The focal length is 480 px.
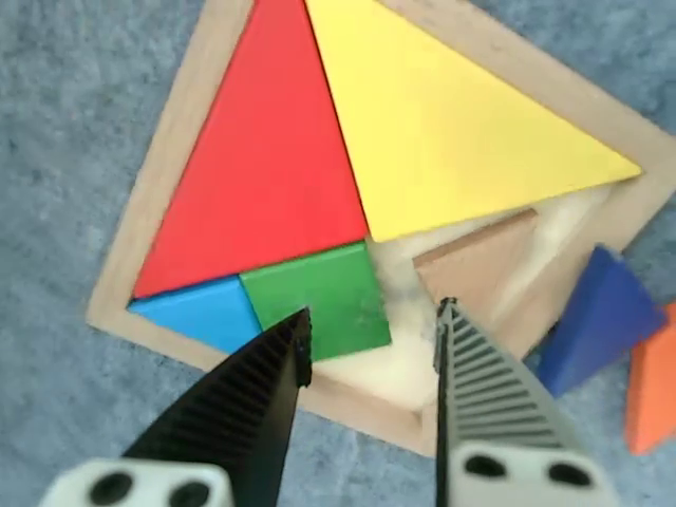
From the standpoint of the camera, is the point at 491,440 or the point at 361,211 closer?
the point at 491,440

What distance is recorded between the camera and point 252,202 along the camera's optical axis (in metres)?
0.120

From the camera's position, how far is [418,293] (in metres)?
0.141

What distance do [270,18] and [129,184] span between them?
0.058 metres

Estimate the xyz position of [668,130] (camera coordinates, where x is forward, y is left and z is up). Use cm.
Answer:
(12.2, -8.4, 3.2)

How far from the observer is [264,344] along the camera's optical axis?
11.2 cm

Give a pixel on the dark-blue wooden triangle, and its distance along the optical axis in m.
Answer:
(597, 318), 0.132 m

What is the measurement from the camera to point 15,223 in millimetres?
133

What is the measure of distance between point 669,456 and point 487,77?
161mm

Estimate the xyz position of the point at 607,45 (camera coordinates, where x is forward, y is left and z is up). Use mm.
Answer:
(113, -64, 50)

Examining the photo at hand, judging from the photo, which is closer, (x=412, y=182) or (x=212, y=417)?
(x=212, y=417)

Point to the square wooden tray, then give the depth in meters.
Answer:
(174, 138), 0.114 meters

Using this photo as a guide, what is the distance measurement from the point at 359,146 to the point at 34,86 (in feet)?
0.265

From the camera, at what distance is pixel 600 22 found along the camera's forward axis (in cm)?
11.0

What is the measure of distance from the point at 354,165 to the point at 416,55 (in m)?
0.028

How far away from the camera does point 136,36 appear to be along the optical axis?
11.2 centimetres

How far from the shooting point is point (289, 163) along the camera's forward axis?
11.6 cm

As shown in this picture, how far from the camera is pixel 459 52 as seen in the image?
106 mm
